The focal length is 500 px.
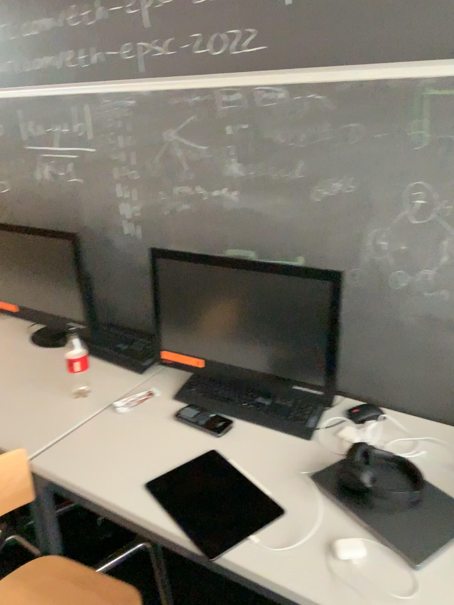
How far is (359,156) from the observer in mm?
1325

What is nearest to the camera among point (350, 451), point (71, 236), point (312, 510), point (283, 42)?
point (312, 510)

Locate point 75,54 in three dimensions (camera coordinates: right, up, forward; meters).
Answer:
(-0.56, 0.90, 1.88)

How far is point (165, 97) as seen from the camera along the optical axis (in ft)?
5.22

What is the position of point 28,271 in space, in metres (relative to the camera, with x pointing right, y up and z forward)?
(-0.74, 0.09, 1.88)

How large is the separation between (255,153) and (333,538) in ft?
3.39

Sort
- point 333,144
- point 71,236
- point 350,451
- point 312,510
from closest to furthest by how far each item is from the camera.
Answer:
point 312,510
point 350,451
point 333,144
point 71,236

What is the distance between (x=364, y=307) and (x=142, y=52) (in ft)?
3.74

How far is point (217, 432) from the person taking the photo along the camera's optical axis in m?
1.40

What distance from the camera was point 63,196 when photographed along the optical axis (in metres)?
1.99

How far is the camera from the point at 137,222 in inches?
71.6

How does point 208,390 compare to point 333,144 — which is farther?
point 208,390

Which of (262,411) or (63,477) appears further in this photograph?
(262,411)

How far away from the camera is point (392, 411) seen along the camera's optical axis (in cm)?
149

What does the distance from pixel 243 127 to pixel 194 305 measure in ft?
1.78

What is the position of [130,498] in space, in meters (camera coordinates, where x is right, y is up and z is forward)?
(-0.22, -0.47, 1.17)

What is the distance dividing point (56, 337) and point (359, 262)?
45.8 inches

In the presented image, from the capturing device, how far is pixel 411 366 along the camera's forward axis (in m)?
1.43

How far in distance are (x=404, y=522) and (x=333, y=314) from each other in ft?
1.70

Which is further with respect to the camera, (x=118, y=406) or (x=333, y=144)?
(x=118, y=406)

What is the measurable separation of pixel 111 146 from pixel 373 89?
36.6 inches

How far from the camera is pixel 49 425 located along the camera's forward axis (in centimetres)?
144

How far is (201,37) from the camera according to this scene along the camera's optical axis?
1.59m
